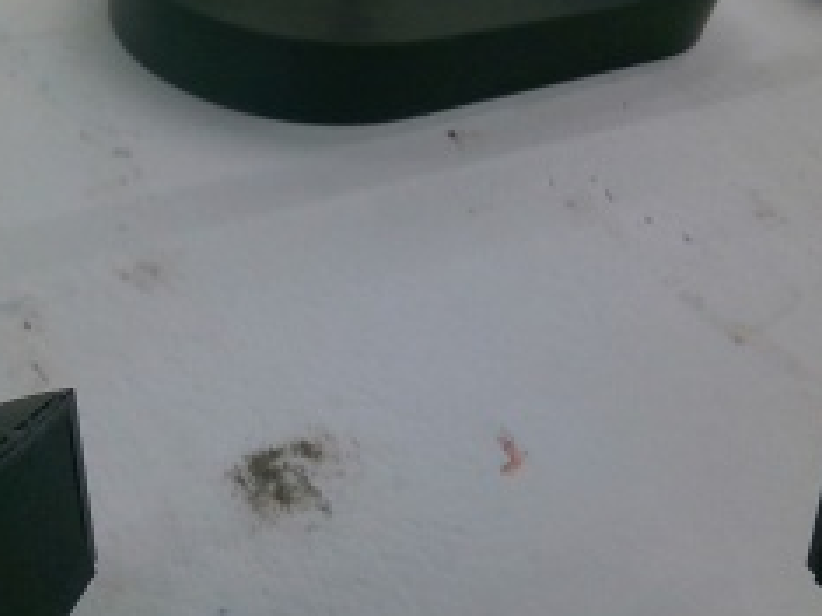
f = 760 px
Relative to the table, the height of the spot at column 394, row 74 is 20mm.
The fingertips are 60mm off the table.
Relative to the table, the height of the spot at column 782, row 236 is 0mm.
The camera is 149mm above the table.
